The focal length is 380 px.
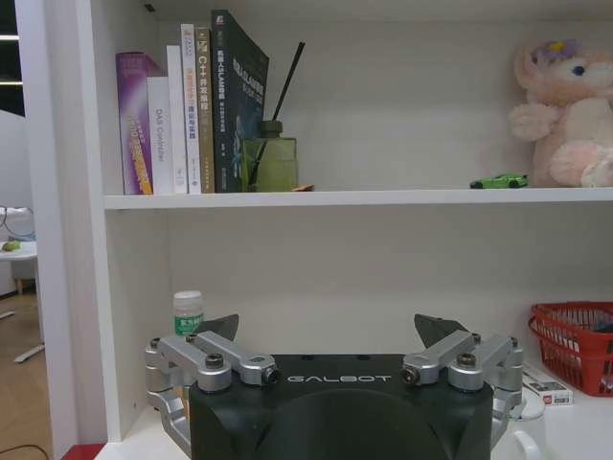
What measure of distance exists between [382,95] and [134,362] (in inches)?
24.73

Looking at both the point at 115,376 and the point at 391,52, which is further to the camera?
the point at 391,52

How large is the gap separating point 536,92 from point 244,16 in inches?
20.98

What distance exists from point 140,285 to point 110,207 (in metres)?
0.157

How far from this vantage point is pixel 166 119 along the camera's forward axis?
0.536 m

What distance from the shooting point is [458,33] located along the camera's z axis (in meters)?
0.706

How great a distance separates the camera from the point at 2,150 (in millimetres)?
3899

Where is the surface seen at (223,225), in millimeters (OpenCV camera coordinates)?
(-163, -18, 729)

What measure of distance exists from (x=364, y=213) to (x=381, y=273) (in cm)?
12.7

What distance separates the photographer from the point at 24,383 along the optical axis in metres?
2.212

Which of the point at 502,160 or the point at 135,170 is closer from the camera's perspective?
the point at 135,170

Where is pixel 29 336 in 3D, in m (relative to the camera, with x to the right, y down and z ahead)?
(-2.179, 0.792, 2.924)

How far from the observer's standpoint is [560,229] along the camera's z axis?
749 millimetres

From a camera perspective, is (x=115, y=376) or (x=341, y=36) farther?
(x=341, y=36)

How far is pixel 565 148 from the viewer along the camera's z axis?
0.595 meters

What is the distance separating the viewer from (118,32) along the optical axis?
0.537 meters

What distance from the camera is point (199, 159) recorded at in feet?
1.762
